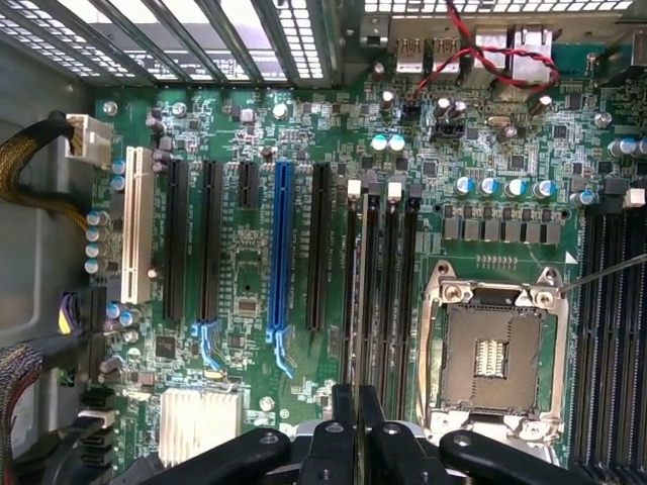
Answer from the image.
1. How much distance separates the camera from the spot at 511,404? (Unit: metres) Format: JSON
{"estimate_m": 0.214}
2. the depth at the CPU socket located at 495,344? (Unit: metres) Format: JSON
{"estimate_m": 0.215}
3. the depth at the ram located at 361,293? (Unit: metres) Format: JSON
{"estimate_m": 0.215}
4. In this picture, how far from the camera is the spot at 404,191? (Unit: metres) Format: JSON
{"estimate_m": 0.217}
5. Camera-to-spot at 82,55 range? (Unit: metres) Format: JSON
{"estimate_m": 0.192}
